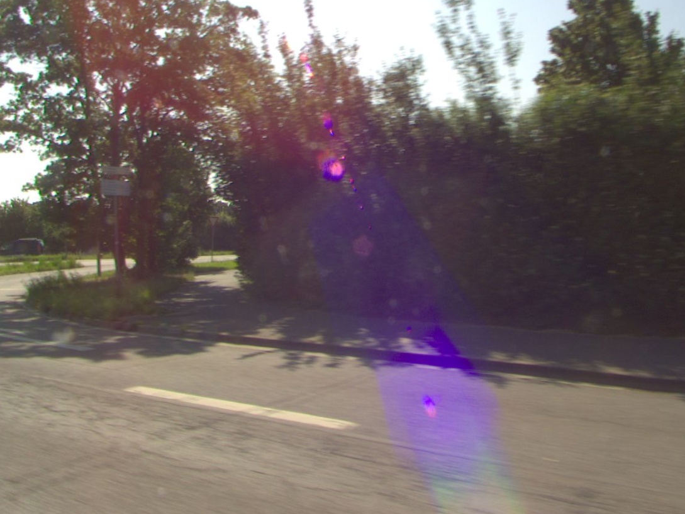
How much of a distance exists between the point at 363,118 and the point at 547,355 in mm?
5631

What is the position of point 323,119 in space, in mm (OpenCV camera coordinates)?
(-445, -3184, 14872)

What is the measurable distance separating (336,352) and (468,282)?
2831 mm

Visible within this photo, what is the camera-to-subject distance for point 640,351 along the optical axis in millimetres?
8314

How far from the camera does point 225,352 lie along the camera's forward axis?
9612mm

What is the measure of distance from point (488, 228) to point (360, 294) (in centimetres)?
291

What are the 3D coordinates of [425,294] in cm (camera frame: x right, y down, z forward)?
(157, 67, 1149)

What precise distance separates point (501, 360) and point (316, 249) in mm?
6309

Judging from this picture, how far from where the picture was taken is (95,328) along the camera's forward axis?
12.8 metres

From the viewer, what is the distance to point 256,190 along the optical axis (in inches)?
633

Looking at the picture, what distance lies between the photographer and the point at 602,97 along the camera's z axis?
986 cm

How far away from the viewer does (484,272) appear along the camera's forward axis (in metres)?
10.5

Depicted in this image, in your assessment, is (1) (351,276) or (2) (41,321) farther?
(2) (41,321)

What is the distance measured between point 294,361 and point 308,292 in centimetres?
532

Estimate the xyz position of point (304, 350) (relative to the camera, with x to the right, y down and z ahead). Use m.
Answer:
(-0.58, 1.41, 9.85)

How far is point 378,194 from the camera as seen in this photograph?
40.7 feet

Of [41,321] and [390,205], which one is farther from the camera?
[41,321]

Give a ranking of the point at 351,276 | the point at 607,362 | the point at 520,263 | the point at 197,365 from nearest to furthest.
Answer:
the point at 607,362
the point at 197,365
the point at 520,263
the point at 351,276

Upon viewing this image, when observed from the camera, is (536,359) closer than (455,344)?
Yes

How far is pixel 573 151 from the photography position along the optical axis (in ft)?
32.1

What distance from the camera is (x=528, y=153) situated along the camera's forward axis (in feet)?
33.4

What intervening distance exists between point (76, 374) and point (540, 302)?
7067 mm

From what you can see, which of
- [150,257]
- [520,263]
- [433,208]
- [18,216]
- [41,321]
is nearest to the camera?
[520,263]
